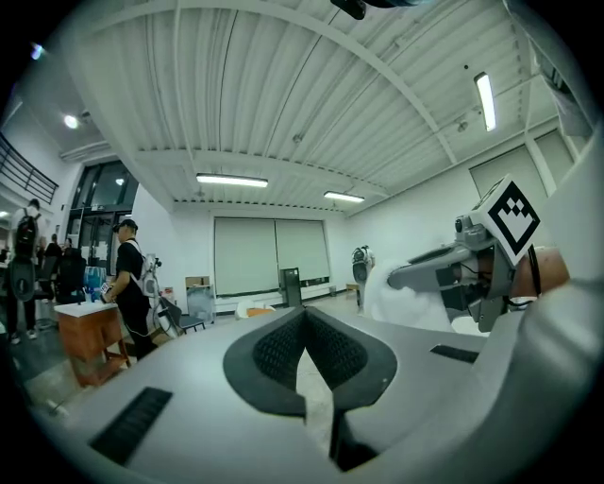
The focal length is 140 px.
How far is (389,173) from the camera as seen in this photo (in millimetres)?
2916

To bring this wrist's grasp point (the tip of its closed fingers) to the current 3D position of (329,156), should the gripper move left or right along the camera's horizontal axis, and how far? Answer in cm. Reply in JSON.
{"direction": "right", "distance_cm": 46.7}

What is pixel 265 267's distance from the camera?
4020 mm

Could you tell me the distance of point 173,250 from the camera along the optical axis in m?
2.881

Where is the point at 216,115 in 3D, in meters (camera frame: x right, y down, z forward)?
(-1.059, -1.486, 1.264)

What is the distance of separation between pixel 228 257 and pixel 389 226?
4682 mm

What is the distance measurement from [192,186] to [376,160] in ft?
12.651

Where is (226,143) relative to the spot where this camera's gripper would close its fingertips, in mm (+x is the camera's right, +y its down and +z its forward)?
(-1143, -1454, 1641)

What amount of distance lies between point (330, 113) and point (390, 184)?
2.840 metres

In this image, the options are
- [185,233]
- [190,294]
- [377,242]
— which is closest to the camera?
[190,294]

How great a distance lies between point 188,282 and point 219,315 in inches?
44.78

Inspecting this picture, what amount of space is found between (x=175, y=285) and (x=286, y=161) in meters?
3.849

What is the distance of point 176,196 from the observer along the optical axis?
2.782 m

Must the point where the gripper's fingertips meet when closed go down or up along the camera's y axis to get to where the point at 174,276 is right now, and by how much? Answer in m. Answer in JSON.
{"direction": "down", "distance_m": 0.923}

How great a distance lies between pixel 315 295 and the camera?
4.372m

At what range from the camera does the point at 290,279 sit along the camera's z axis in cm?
341.1

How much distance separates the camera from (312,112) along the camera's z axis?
57.36 inches

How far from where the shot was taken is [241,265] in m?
3.735

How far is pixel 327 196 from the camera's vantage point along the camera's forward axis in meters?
3.062

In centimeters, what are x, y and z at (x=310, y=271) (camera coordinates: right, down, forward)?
(25.3, 113.5, 460.5)

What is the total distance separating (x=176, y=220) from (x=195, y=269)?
1.418m

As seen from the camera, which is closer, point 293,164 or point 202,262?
point 293,164

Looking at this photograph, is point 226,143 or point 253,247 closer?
point 226,143

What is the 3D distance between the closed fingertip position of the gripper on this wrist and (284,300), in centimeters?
377.6

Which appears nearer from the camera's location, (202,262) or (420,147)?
(420,147)

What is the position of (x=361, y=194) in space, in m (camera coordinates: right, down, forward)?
(1.759, -1.291, 4.013)

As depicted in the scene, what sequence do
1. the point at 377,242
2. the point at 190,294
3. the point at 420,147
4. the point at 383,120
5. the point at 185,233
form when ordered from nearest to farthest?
the point at 383,120 → the point at 420,147 → the point at 190,294 → the point at 185,233 → the point at 377,242
